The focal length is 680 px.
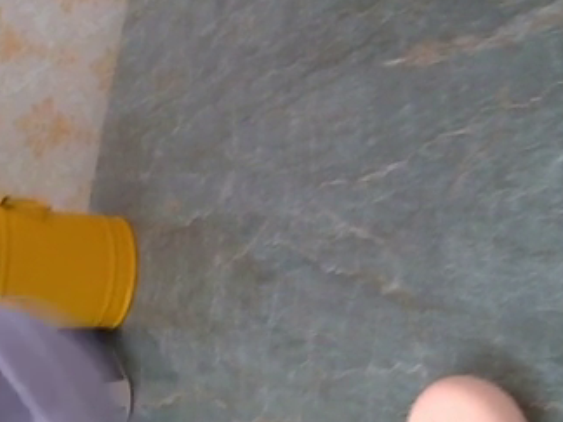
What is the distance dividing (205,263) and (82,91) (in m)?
0.323

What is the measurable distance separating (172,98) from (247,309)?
0.191 meters

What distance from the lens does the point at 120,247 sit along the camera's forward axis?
1.704 ft

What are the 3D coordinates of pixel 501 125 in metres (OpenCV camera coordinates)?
(0.083, -0.032, 0.261)

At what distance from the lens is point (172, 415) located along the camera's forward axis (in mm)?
448

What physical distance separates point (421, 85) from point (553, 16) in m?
0.064

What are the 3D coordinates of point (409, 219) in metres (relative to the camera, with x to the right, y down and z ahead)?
(0.055, 0.004, 0.295)

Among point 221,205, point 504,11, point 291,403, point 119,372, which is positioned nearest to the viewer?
point 504,11

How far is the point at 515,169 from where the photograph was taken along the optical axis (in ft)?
0.832

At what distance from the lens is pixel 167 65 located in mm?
518

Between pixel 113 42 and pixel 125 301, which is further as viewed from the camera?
pixel 113 42

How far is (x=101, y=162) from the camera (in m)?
0.610

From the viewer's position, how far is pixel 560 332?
0.758 ft

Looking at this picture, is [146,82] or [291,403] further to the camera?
[146,82]

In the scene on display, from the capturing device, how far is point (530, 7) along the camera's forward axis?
257 millimetres

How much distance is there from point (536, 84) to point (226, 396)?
0.808ft

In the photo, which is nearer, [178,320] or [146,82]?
[178,320]

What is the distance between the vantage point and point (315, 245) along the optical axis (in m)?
0.345

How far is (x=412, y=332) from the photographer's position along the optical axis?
0.285 metres

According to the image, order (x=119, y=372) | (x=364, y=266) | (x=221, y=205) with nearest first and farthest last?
(x=364, y=266)
(x=221, y=205)
(x=119, y=372)

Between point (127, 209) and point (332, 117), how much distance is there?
10.14 inches

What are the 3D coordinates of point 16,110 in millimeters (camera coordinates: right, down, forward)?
(-256, -97, 646)

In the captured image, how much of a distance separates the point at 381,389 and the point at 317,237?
8.5 centimetres
